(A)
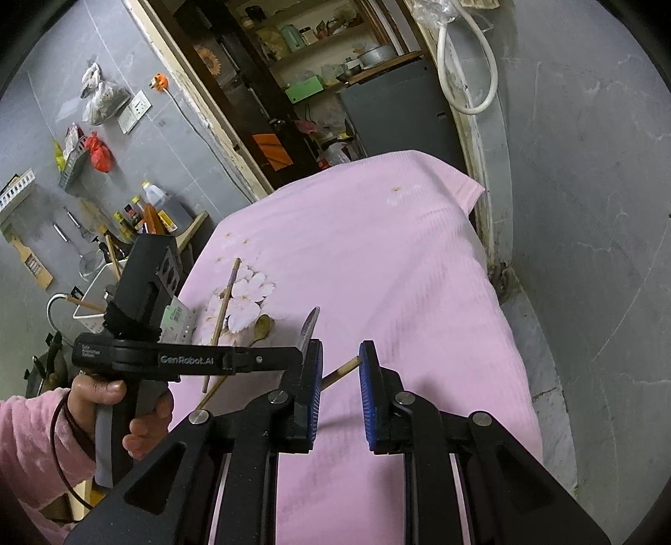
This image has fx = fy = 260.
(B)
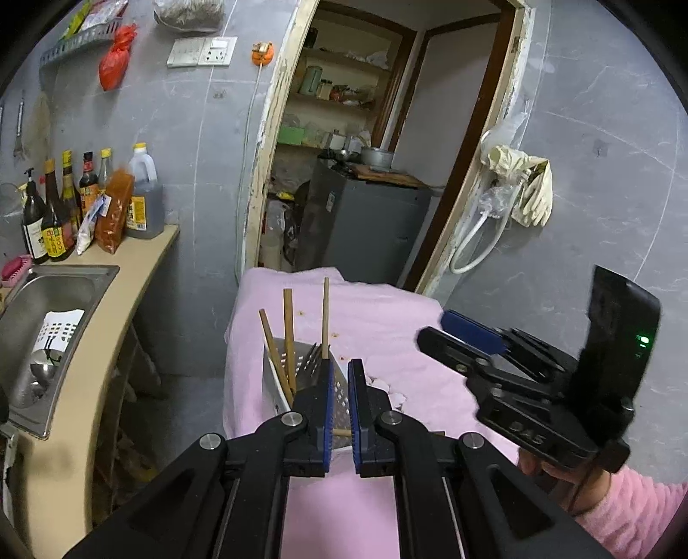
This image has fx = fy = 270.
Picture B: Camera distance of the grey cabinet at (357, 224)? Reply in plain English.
Depth: 1198mm.
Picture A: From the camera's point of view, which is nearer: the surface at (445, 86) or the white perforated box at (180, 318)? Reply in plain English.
The white perforated box at (180, 318) is nearer the lens.
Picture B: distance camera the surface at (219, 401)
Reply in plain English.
1035mm or so.
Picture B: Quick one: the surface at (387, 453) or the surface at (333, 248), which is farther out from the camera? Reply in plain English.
It would be the surface at (333, 248).
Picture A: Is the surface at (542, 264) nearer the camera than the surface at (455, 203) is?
No
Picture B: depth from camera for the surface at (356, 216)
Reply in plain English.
1172mm, roughly.
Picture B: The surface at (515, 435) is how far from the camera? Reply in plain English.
About 100mm.
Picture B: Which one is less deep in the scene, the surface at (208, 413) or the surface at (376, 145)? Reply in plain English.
the surface at (208, 413)
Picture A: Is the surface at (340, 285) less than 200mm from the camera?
No
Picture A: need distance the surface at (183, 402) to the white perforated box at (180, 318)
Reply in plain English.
They're about 132mm apart.
